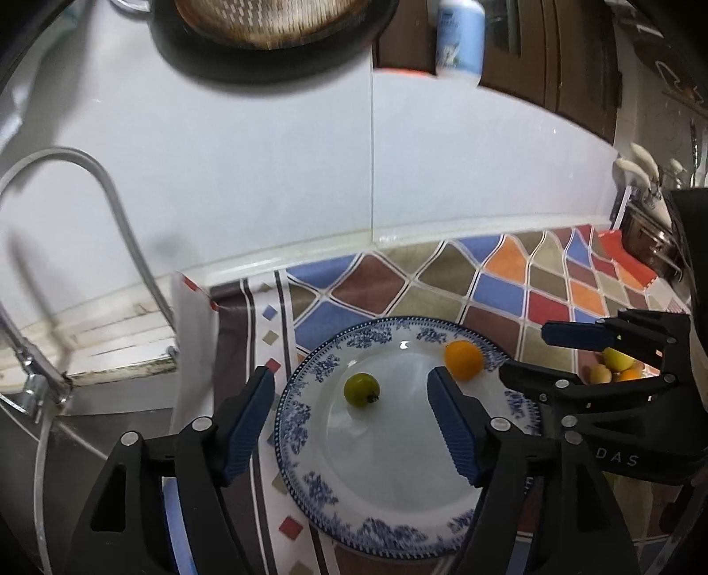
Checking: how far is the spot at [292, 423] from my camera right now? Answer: 19.2 cm
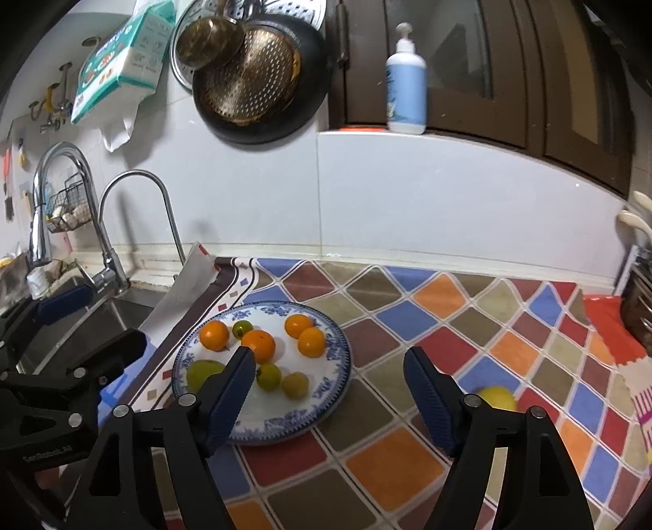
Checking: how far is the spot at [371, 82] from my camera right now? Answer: 31.5 cm
